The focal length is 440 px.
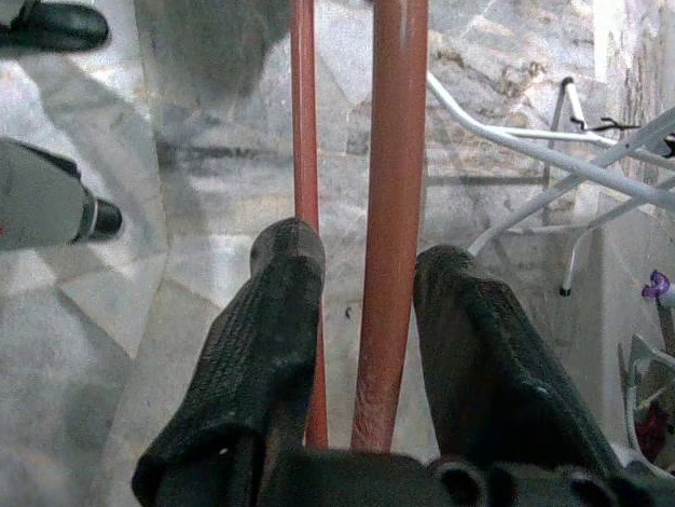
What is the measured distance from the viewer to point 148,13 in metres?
0.697

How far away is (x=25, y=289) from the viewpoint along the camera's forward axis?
0.645 metres

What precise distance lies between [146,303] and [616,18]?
1.435 metres

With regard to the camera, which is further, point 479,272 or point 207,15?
point 207,15

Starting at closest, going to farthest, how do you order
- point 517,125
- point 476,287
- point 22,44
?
point 476,287 → point 22,44 → point 517,125

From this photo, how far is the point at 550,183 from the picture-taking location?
1139 mm

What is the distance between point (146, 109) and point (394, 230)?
73.1 centimetres

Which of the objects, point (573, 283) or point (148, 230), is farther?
point (573, 283)

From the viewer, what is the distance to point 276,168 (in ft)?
2.621

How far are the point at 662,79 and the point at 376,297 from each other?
169.5 cm

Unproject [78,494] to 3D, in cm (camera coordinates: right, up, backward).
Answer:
(-41.1, -38.1, -69.3)

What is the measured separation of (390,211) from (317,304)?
0.076 feet

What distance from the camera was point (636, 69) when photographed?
50.47 inches

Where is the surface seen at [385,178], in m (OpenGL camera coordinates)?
(0.009, 0.014, -0.081)

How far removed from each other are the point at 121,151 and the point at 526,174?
91.7cm

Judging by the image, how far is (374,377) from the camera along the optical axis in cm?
9.1

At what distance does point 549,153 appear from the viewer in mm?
707

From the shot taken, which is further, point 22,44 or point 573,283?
point 573,283

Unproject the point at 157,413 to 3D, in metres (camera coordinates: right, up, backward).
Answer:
(-0.303, -0.270, -0.735)

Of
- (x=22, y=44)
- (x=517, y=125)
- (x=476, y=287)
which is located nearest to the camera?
(x=476, y=287)

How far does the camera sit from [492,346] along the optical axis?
6.2cm

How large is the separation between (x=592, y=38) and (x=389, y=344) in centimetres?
143.3

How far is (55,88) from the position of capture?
2.110 feet
